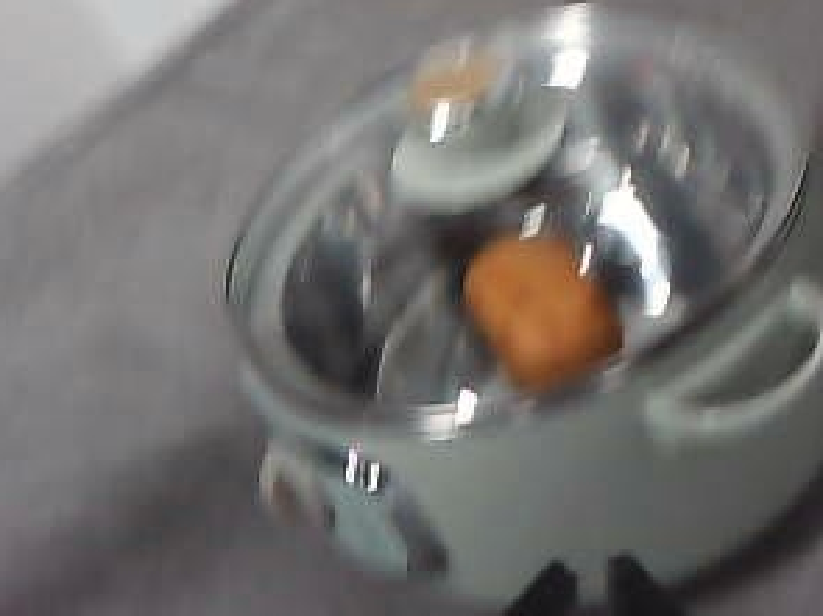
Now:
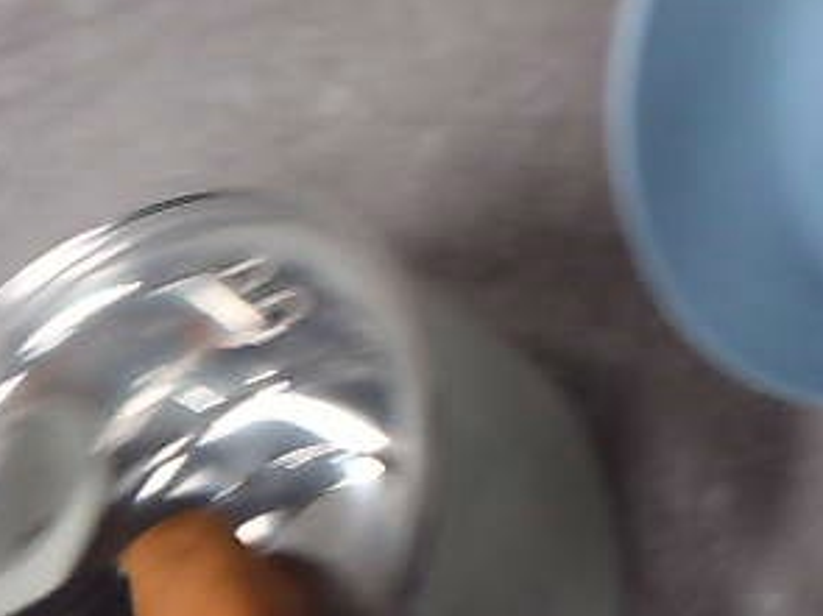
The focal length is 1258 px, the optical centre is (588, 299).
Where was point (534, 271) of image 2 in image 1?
hidden
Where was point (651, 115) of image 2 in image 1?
out of view
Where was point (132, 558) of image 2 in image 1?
[503, 244]
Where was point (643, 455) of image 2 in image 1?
out of view
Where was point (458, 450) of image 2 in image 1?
out of view
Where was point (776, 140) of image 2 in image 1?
out of view
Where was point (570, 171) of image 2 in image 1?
out of view
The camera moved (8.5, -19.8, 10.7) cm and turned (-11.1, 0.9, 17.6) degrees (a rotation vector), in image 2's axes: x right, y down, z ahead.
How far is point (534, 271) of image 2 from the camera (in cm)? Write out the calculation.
Same point in image 1: hidden, so can't triangulate
Estimated depth ≈ 52.4 cm
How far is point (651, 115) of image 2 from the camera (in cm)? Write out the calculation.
Same point in image 1: out of view, so can't triangulate
Estimated depth ≈ 33.2 cm
